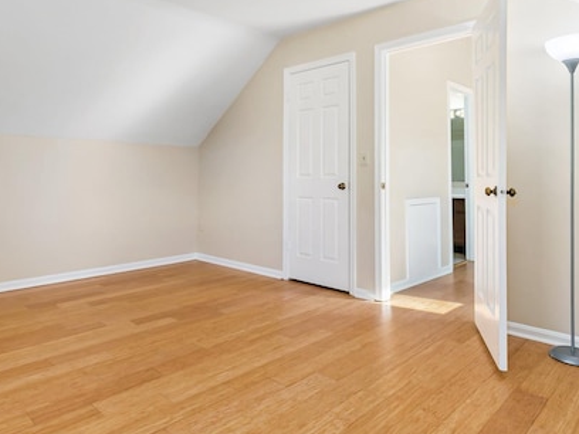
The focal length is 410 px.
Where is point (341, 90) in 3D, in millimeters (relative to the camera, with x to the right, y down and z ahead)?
(448, -1124, 3618)

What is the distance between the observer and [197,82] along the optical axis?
4080 millimetres

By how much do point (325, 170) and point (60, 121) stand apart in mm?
2478

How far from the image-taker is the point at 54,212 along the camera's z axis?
3832 millimetres

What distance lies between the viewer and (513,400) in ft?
6.48

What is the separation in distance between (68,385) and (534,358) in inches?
96.9

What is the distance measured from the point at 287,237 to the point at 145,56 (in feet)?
6.95

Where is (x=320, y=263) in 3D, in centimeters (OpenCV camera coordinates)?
(27, 41, 387)

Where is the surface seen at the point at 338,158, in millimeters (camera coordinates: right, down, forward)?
(424, -528, 3671)

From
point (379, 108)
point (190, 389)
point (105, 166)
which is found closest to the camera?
point (190, 389)

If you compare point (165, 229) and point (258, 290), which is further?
point (165, 229)

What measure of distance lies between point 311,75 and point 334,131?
61 cm

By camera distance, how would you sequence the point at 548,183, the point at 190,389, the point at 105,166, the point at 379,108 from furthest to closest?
the point at 105,166 → the point at 379,108 → the point at 548,183 → the point at 190,389

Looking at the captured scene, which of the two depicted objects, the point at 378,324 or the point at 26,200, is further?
the point at 26,200

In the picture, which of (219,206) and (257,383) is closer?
(257,383)

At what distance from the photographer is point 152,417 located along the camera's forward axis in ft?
5.71

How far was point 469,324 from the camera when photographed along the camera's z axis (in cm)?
299

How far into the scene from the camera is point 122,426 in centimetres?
167

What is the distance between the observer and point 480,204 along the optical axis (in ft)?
8.75

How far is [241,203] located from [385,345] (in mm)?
2451

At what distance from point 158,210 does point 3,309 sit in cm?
193

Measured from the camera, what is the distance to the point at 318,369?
2.23 metres

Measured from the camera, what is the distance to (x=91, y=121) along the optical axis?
3.82 meters
